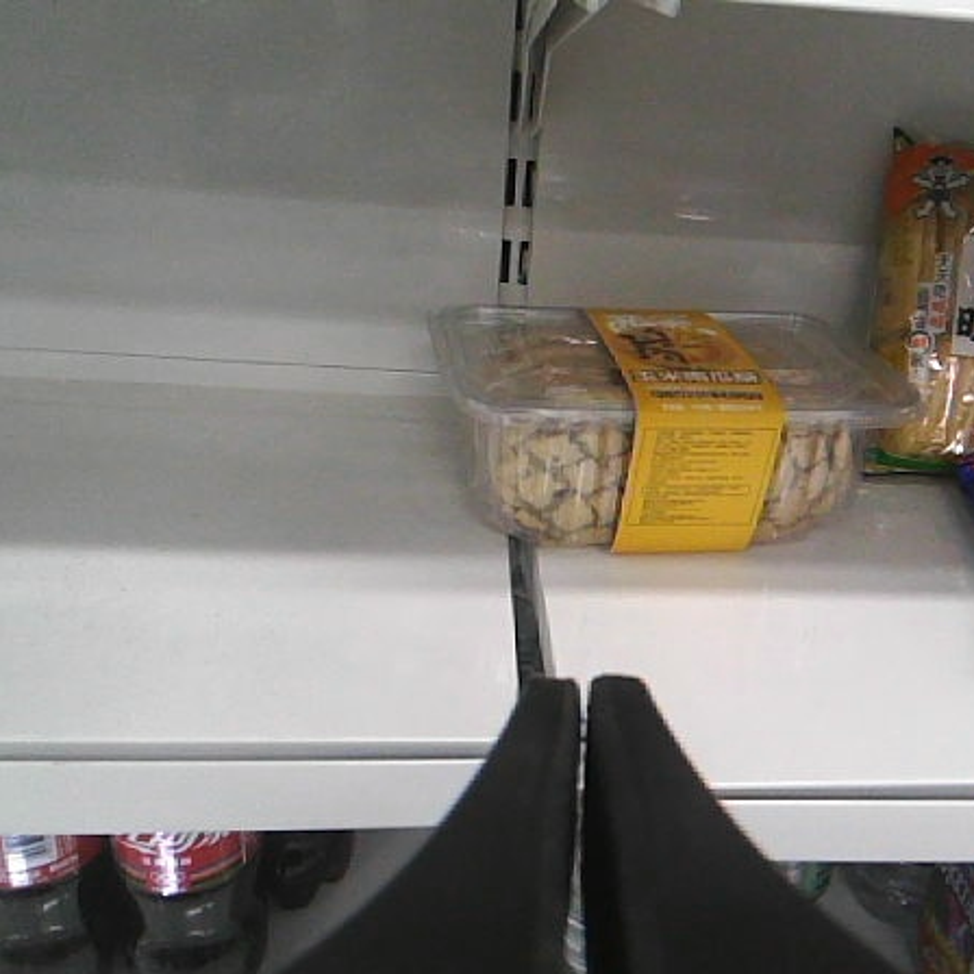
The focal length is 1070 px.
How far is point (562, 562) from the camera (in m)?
0.540
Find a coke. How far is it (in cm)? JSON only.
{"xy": [192, 881], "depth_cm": 56.1}
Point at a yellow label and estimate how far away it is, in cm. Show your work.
Location: (709, 414)
Edges: (635, 433), (784, 418)
Size in the image = sqrt((784 - 635)^2 + (433 - 418)^2) = 150 px
Physical size ≈ 7.4 cm
Distance from the camera = focal length * physical size / size in the image = 1070 * 7.4 / 150 = 52.8 cm
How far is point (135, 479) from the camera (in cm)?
58.1
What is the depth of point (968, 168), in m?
0.662
